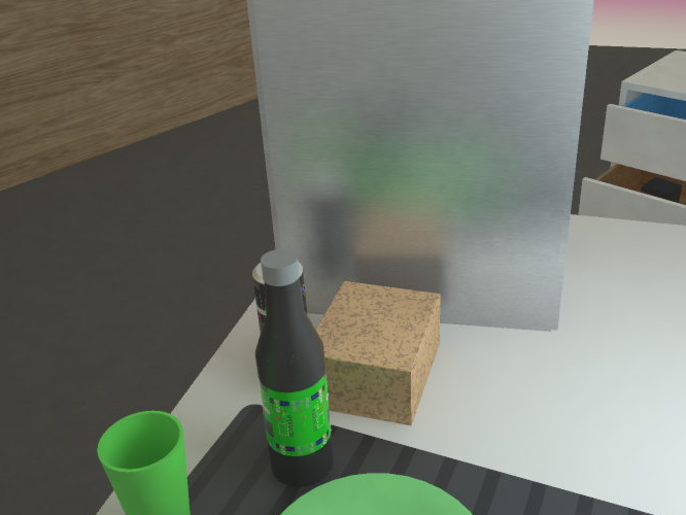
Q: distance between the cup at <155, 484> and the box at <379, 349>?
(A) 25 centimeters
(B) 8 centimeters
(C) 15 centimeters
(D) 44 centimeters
(A)
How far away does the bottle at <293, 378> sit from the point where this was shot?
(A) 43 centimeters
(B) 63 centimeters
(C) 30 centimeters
(B)
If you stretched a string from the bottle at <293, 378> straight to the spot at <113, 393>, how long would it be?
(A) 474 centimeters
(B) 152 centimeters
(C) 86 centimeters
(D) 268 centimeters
(B)
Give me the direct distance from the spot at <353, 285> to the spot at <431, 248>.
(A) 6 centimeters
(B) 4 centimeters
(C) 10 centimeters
(C)
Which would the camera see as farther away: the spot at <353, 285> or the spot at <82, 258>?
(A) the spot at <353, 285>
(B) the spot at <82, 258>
(B)
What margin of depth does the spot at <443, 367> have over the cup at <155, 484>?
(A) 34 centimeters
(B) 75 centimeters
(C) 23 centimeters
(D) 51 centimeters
(C)
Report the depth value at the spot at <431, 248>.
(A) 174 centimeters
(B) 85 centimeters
(B)
